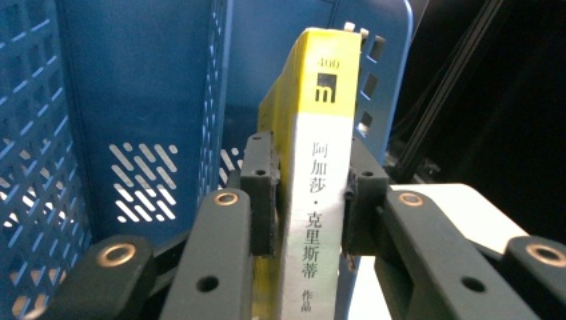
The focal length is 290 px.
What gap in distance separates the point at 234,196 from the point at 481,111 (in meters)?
1.575

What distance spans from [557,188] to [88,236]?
4.864 feet

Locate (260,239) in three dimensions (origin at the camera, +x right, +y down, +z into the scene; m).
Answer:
(-0.006, 0.023, 0.084)

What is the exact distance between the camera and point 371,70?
6.25 inches

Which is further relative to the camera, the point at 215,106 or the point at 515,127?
the point at 515,127

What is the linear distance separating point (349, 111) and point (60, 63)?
0.170 metres

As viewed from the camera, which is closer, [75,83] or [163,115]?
[75,83]

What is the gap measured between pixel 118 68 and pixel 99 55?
0.040 feet

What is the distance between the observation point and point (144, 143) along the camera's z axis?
8.67 inches

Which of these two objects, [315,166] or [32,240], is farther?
[32,240]

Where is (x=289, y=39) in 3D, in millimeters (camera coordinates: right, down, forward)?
(5, -84, 202)

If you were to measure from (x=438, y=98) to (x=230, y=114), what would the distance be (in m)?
1.464

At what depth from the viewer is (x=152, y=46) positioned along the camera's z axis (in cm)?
18.2

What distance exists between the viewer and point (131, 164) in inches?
8.97

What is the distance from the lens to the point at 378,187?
0.082 metres

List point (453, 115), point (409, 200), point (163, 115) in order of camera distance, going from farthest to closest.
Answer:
point (453, 115)
point (163, 115)
point (409, 200)

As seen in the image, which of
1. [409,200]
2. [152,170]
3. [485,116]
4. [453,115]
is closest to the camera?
[409,200]

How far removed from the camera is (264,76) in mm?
213

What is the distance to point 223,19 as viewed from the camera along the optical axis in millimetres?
133

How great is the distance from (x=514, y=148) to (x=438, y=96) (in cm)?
39.4

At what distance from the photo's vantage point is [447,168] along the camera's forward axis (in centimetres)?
150.0

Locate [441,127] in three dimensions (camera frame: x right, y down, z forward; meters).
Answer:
(0.818, -0.164, 1.472)

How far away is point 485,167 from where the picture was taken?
133.4 cm
